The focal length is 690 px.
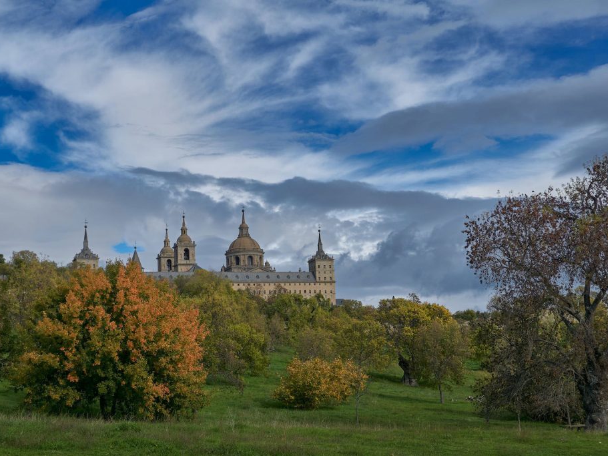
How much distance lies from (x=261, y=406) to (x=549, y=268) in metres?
21.9

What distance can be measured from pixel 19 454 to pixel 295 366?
27.1 m

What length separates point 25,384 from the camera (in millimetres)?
30677

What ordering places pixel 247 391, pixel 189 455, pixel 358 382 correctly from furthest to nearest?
pixel 247 391, pixel 358 382, pixel 189 455

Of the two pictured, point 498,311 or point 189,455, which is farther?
point 498,311

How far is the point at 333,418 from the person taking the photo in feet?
127

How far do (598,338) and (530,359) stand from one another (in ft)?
10.0

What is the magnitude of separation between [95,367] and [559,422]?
26457mm

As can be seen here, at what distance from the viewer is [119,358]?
103 ft

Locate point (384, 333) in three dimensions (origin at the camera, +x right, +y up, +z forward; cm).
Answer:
(705, -921, 5978)

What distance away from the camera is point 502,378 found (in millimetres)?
30078

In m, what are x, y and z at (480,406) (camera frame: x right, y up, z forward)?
(8.65, -8.78, 33.58)

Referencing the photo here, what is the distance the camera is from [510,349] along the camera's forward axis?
30.1 metres

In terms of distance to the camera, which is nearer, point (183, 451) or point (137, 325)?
point (183, 451)

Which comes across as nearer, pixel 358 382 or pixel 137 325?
pixel 137 325

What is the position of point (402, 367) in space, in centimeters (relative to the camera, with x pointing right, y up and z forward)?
(952, -1354, 6645)

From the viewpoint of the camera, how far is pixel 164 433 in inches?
882

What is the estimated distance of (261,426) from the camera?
86.9 ft

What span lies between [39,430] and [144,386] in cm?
900

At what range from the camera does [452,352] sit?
55.0 meters

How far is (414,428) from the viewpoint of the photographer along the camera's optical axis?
2826cm

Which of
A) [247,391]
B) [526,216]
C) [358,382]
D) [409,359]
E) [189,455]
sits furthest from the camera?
[409,359]

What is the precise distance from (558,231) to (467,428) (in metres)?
9.39
